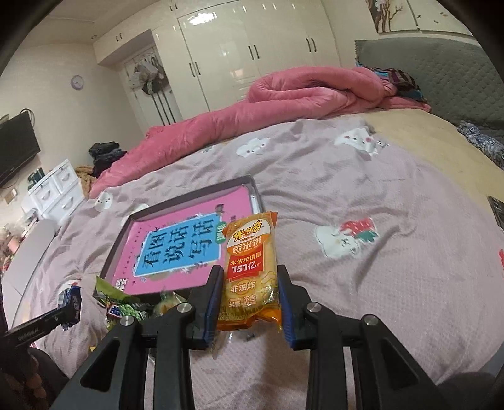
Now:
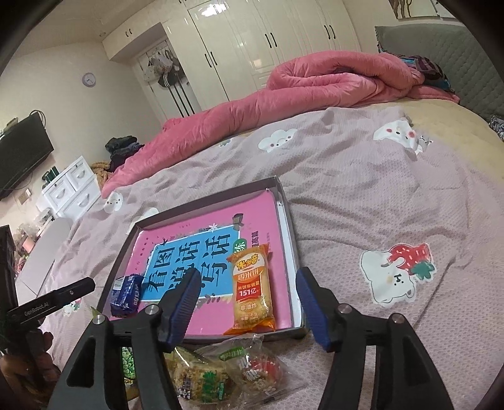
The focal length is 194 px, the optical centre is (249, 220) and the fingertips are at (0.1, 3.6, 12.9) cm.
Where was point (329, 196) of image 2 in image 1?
[292, 188]
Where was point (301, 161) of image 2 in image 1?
[272, 163]
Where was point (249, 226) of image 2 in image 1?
[229, 212]
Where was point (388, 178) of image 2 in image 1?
[340, 174]
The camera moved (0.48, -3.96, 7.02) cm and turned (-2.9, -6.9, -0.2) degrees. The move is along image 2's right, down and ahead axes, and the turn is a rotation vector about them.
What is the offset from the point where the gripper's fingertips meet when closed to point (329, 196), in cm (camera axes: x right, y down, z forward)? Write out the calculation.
Match in image 1: (292, 188)
Lens distortion: small
Without the rotation = (292, 188) rotated by (2.9, 6.9, 0.2) degrees = (318, 177)
Shift in y = 177 - 196 = -19 px
Pixels from centre = 177 - 220 = -43 px
Depth = (focal length * move down - pixels from centre * move ahead) / shift = (194 * (-3.96) - (-43) * 7.02) / (-19) = (-768.24 - (-301.86)) / (-19) = -466.38 / (-19) = 24.5 cm
Right of the camera: about 10.8 cm
Down from the camera: about -3.2 cm
From the fingertips = (right, down, depth) - fingertips = (10.8, -3.2, 24.5) - (0.1, 3.6, 12.9) = (10.7, -6.8, 11.6) cm
If I closed now, would that point be between the fingertips? no
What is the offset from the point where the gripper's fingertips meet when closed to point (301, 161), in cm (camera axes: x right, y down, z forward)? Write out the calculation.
Match in image 1: (272, 163)
Lens distortion: too large to triangulate
Estimated depth: about 32.7 cm
Right of the camera: about 9.3 cm
Down from the camera: about -10.7 cm
From the fingertips = (right, down, depth) - fingertips = (9.3, -10.7, 32.7) - (0.1, 3.6, 12.9) = (9.2, -14.3, 19.8) cm
If I closed now, would that point be between the fingertips? no
